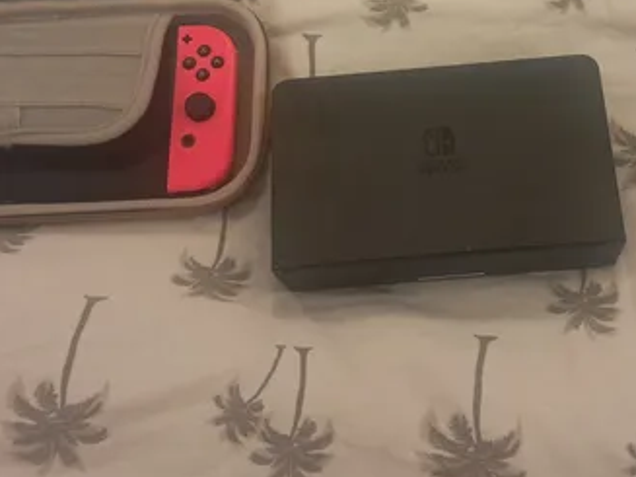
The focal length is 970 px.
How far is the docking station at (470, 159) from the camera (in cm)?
51.9
